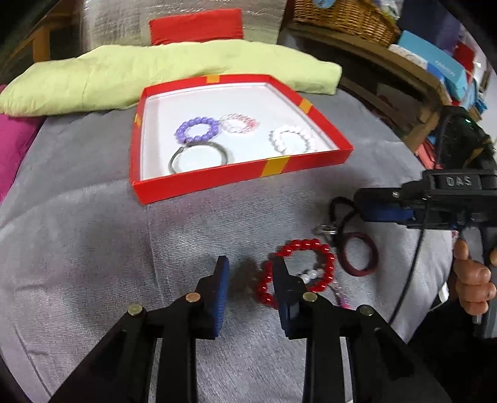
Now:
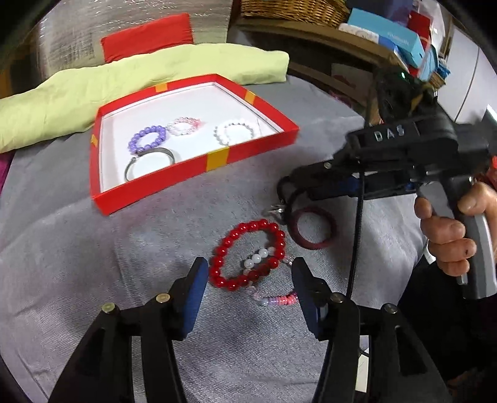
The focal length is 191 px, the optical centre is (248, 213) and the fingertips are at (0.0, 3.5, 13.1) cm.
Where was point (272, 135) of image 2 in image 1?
[329, 151]
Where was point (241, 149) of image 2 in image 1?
[299, 160]
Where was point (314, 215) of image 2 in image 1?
[360, 241]
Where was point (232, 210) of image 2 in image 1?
[284, 223]
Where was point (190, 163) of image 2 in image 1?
[248, 166]
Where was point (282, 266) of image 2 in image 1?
[327, 290]
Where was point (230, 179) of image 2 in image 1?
[283, 190]
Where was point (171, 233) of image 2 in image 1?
[218, 238]
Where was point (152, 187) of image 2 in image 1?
[200, 183]
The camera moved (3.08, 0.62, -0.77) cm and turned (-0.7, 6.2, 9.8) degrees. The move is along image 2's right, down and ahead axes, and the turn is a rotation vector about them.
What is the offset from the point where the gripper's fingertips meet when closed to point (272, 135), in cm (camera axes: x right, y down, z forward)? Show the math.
Match in image 1: (329, 151)
Lens distortion: too large to triangulate
Estimated depth ≈ 22.2 cm
Right of the camera ≈ 3.1 cm
Down from the camera ≈ -9.6 cm
Offset = (right, down, depth) - fingertips = (3.1, -9.6, 22.2) - (0.0, 3.5, 13.1) = (3.1, -13.1, 9.1) cm
Is that point where the fingertips would close? no
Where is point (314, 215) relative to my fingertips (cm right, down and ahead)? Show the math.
Match in image 1: (360, 241)
Lens distortion: too large to triangulate
Estimated depth ≈ 19.3 cm
Right of the camera ≈ 7.0 cm
Down from the camera ≈ 0.2 cm
Offset = (right, down, depth) - fingertips = (7.0, 0.2, 19.3) - (0.0, 3.5, 13.1) = (7.0, -3.3, 6.2) cm
Is that point where the fingertips would close? no
